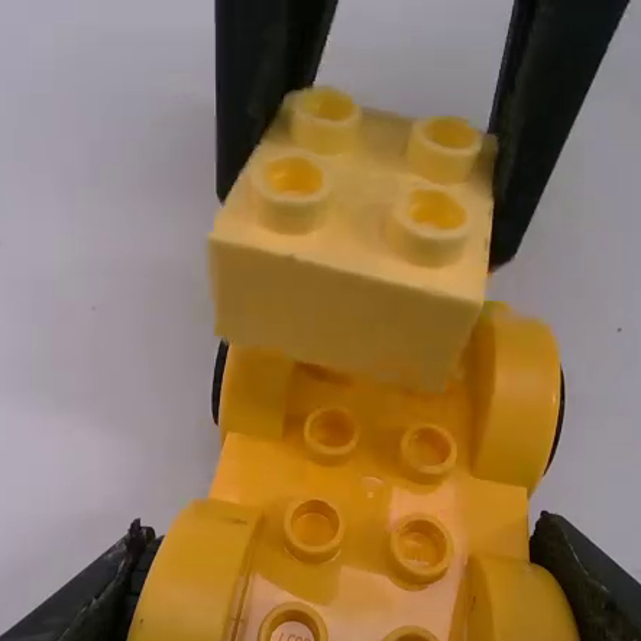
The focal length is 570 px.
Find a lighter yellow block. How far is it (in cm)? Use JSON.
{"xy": [350, 239], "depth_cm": 6.8}
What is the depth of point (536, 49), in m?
0.068
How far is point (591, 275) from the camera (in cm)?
15.3
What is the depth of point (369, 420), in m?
0.096
